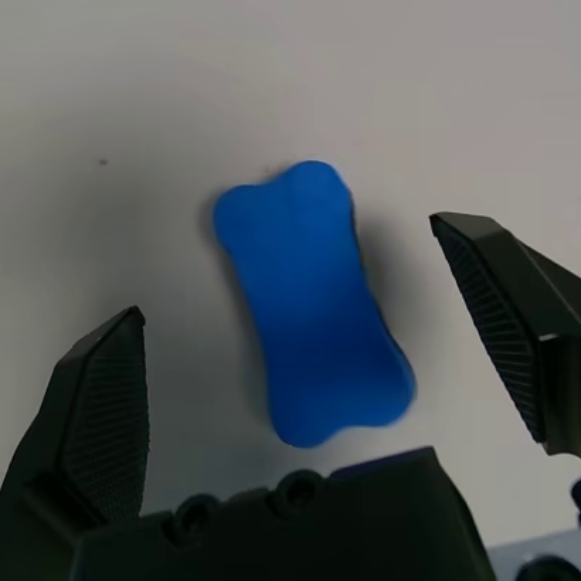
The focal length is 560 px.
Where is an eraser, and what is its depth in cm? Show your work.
Position in the image: (313, 306)
Endpoints: (253, 321), (367, 286)
Size in pixels = √((367 - 253)² + (321 - 286)²) = 119 px
Real size ≈ 3.0 cm
Depth = focal length · real size / size in pixels = 560 · 3.0 / 119 = 14.1 cm
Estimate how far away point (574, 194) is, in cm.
14.1
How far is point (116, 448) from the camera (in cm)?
9.7
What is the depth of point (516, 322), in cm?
8.3
